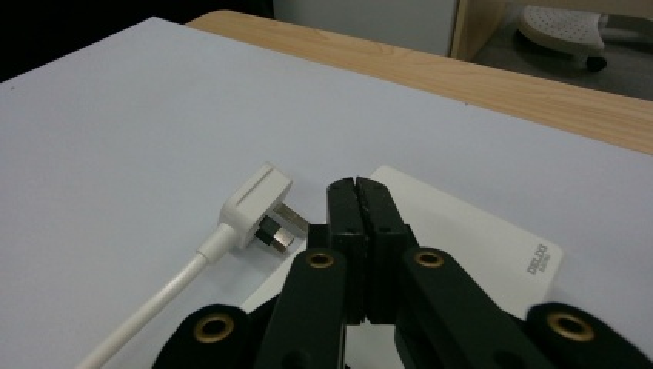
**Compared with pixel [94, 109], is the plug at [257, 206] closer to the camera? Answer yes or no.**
yes

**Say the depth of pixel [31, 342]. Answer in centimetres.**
14.7

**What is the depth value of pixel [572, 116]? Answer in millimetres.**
248

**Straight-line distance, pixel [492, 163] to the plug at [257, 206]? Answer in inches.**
5.4

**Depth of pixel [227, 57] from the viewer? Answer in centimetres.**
32.3

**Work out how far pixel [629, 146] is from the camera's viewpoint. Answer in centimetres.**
22.2

